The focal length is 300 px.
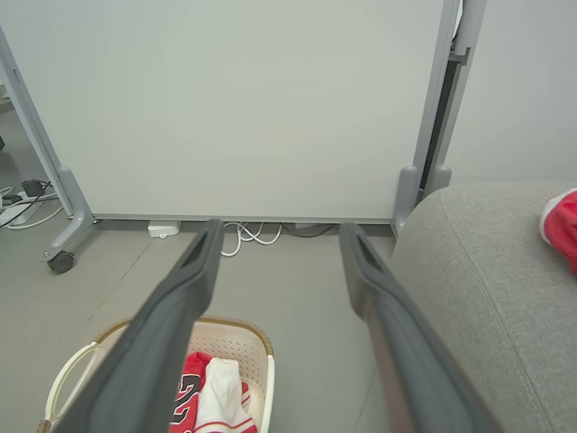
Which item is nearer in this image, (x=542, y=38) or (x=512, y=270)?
(x=512, y=270)

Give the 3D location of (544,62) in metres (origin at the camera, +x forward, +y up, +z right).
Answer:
(0.566, 0.309, 0.514)

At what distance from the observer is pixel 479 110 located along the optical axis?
25.03 inches

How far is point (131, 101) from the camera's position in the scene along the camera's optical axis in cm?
68.9

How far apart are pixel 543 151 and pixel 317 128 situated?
0.532 m

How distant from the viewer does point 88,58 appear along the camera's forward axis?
63.9cm

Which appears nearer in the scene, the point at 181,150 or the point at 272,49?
the point at 272,49

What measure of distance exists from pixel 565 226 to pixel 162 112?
758 mm

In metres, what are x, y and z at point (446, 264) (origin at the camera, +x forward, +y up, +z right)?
(0.343, -0.057, 0.184)

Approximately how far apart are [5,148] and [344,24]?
2.231 meters

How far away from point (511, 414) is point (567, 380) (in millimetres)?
46

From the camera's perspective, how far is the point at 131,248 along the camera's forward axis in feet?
2.878

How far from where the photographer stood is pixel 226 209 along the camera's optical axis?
0.848 m

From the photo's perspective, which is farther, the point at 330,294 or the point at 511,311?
the point at 330,294

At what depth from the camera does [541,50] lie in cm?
55.5

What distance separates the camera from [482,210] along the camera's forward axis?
1.223 feet

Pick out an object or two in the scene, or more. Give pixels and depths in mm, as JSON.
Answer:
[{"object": "jersey", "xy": [210, 387], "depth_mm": 440}]

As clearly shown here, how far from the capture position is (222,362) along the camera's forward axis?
478 mm
